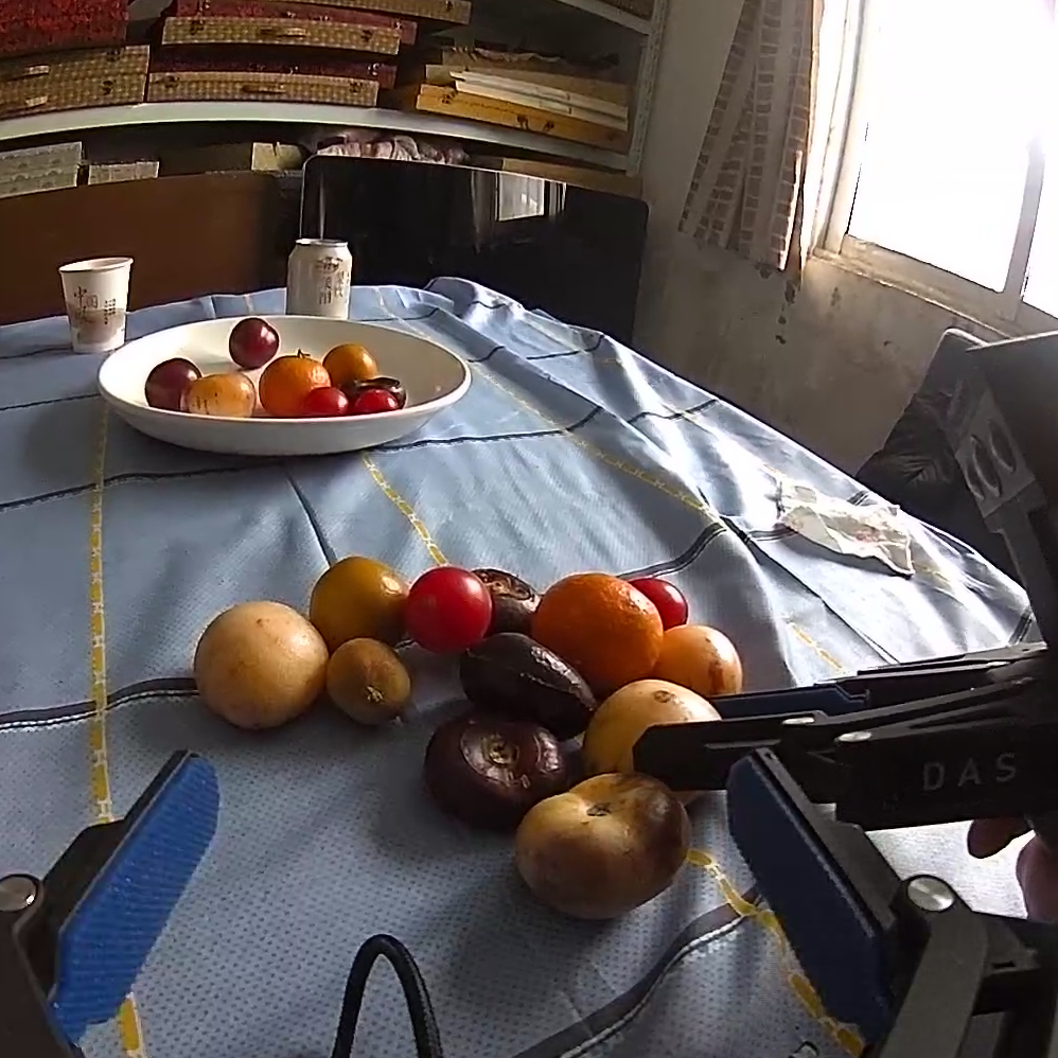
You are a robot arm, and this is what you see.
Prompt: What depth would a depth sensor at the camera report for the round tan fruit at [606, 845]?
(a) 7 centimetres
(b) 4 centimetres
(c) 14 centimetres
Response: (c)

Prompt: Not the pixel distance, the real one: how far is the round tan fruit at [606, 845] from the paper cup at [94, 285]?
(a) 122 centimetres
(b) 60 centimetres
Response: (b)

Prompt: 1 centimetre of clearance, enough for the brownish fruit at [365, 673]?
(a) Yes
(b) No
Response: (b)

